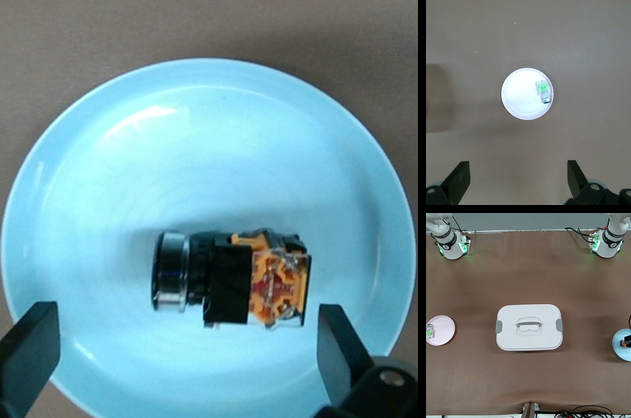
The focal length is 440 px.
With the gripper as reference, the orange switch at [235, 277] sits to the right.
Measured at the fingertips, my distance to the pale blue plate at [189, 123] is 8.5 centimeters.
